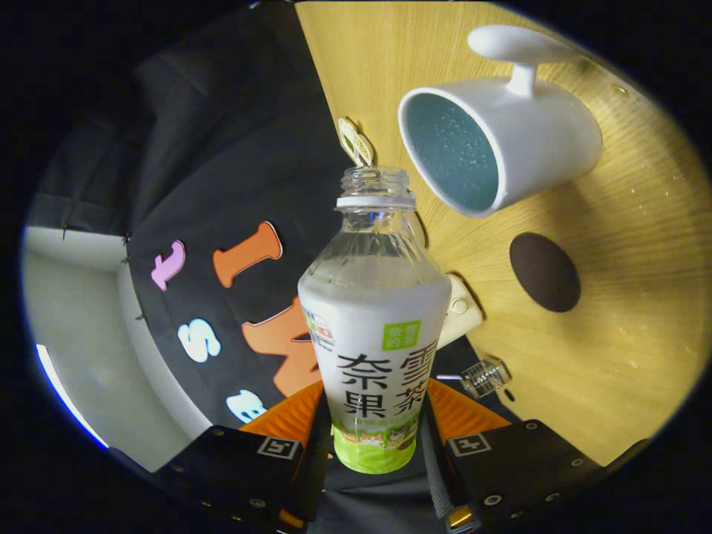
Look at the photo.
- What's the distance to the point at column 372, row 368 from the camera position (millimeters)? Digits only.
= 78
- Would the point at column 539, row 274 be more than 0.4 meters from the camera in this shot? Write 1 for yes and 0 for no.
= 0
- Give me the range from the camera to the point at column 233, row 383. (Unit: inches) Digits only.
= 30.4
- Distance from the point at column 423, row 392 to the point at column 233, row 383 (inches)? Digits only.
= 38.2
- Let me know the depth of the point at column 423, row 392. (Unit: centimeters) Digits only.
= 9.6
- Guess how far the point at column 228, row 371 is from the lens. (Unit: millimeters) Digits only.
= 777
